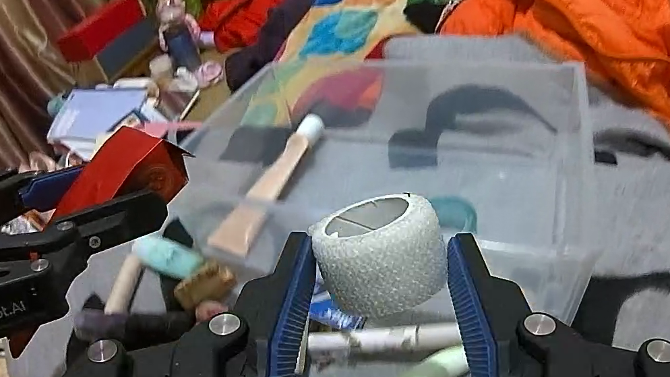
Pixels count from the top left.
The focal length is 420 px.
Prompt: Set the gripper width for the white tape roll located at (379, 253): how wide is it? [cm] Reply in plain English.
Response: Width-wise, the white tape roll located at (379, 253) comes in at 3 centimetres.

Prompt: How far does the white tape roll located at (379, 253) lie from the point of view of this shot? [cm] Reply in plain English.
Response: Seen from the camera, the white tape roll located at (379, 253) lies at a depth of 11 centimetres.

